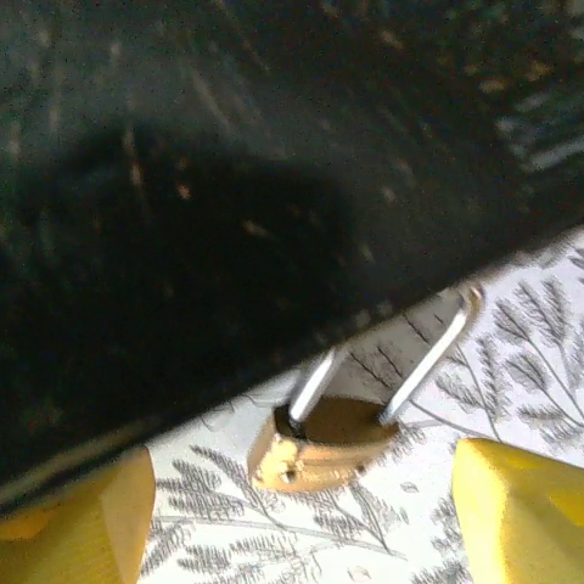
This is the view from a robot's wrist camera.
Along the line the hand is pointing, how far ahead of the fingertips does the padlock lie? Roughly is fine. 9mm
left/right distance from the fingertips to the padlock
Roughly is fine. right: 3mm
